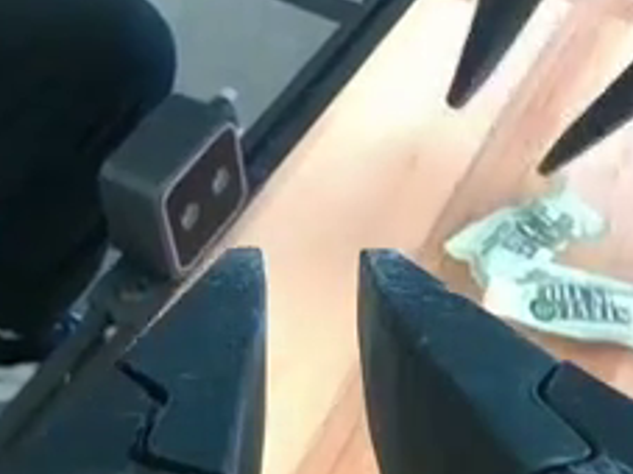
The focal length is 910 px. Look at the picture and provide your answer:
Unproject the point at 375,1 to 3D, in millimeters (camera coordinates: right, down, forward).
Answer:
(27, -112, 425)

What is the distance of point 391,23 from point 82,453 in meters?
0.374

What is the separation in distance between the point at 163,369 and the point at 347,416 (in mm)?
230

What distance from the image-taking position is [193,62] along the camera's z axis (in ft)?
5.161

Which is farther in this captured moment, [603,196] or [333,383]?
[603,196]

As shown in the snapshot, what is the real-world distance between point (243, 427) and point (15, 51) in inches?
23.41

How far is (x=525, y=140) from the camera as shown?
0.374 m

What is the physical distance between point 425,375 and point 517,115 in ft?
1.038

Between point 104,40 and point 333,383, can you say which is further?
point 104,40

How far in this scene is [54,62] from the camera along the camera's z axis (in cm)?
62.3

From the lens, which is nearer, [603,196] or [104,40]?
[603,196]

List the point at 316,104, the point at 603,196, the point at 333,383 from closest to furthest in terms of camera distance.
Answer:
1. the point at 333,383
2. the point at 603,196
3. the point at 316,104

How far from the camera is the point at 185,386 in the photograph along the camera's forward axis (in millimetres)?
72

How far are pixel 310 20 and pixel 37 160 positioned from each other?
1.059 m

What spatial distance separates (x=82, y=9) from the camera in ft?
2.051

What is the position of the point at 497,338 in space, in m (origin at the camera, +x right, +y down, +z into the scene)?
(0.015, 0.009, 0.081)

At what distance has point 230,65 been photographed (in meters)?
1.569

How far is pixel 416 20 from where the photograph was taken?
1.368 ft

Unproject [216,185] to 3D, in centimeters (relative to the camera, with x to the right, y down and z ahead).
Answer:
(-3.5, -1.8, 30.9)

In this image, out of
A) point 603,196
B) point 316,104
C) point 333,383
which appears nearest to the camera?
point 333,383

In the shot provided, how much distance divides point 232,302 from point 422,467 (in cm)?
2.3

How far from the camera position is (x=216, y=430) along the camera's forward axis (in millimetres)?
67

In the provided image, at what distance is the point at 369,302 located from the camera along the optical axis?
0.096 meters
